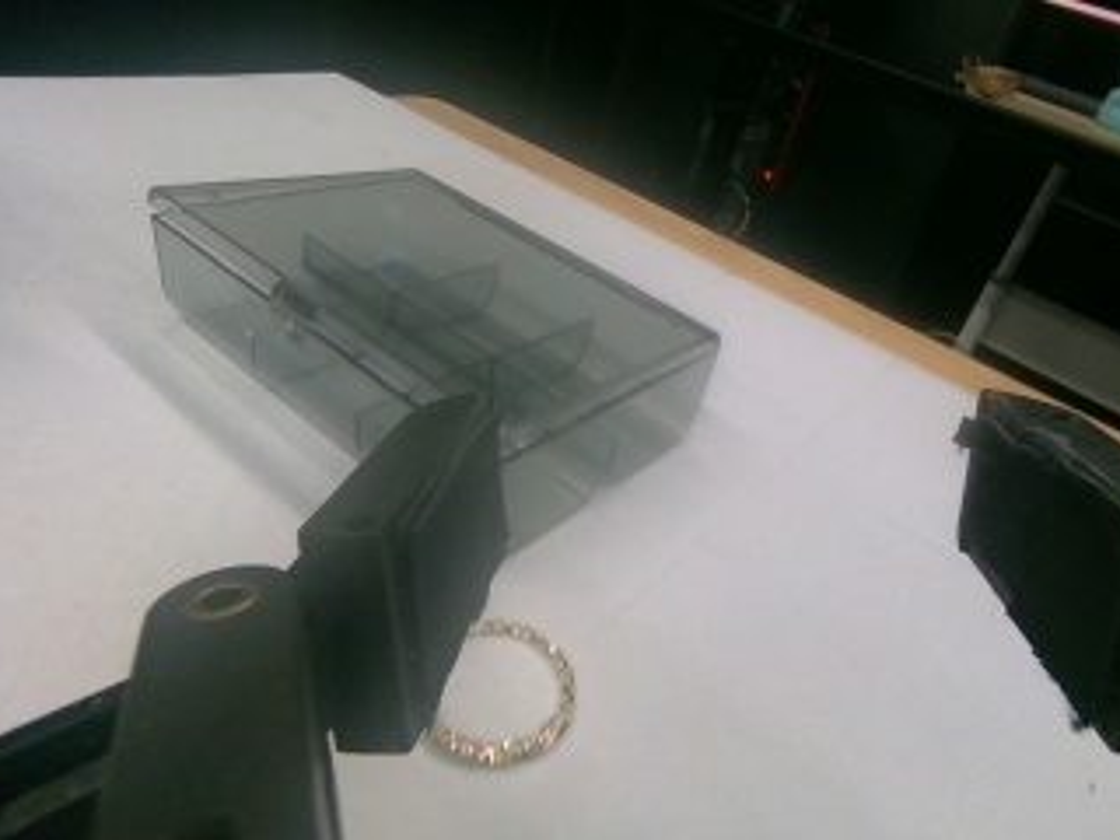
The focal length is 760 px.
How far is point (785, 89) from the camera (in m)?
1.977
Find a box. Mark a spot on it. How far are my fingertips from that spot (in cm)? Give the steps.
Where the fingertips would meet: pixel (734, 464), depth ~ 11.2 cm
Box: pixel (369, 288), depth ~ 31.5 cm
Ahead = object depth - fingertip depth = 31.5 - 11.2 = 20.3 cm
Right of the fingertips ~ -13.5 cm
Down from the fingertips ~ -6.1 cm
Total distance = sqrt(ahead**2 + right**2 + down**2) = sqrt(20.3**2 + (-13.5)**2 + (-6.1)**2) = 25.1 cm
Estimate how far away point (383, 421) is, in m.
0.236
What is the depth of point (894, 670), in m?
0.245
